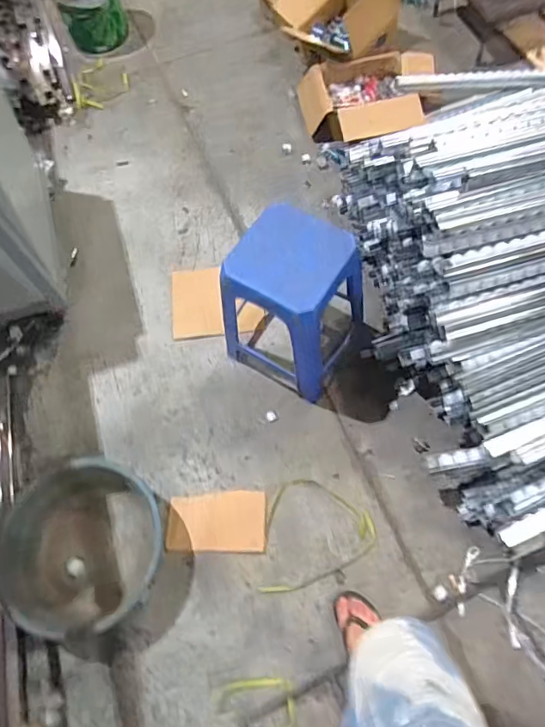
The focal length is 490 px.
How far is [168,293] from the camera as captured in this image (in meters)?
1.654

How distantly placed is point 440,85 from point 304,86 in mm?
557

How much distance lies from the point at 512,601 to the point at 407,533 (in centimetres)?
28.0

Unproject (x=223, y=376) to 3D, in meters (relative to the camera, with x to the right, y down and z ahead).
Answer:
(-0.147, 0.040, 1.497)

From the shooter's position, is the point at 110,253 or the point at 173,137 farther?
the point at 173,137

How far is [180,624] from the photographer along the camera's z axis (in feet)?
4.002

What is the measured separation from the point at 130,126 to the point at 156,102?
0.189 meters

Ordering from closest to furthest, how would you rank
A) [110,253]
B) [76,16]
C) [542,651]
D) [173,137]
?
[542,651] < [110,253] < [173,137] < [76,16]

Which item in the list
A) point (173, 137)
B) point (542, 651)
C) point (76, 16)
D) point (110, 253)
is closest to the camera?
point (542, 651)

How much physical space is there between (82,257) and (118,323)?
1.123 ft

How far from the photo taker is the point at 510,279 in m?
1.176

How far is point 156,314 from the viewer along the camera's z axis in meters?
1.629

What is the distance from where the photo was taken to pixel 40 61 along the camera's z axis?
7.751 ft

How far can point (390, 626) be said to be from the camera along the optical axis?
79.0cm

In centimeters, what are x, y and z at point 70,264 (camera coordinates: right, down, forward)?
(-73.0, -35.8, 177.7)

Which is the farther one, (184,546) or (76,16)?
(76,16)

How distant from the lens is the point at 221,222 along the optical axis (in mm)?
1794

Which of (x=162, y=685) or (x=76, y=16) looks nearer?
(x=162, y=685)

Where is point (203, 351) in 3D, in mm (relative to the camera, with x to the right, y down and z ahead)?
(-217, -36, 1549)

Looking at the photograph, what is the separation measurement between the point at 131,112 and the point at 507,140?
164.2 centimetres

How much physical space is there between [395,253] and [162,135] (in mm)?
1242

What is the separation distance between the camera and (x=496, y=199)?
1.146 meters

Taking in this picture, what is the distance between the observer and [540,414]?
1.149 m
